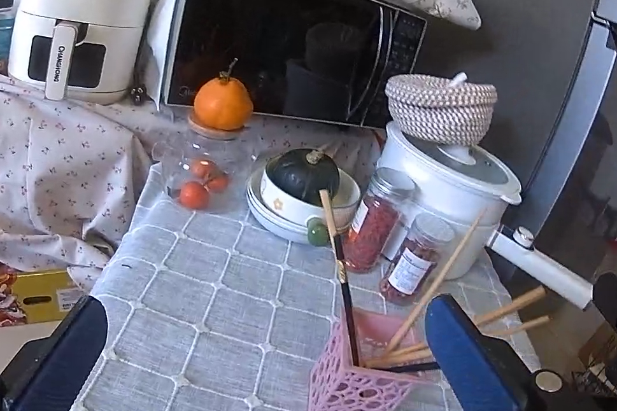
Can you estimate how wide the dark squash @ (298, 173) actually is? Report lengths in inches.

4.1 in

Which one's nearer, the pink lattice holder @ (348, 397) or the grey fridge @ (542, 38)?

The pink lattice holder

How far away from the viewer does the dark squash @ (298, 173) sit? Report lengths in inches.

22.3 in

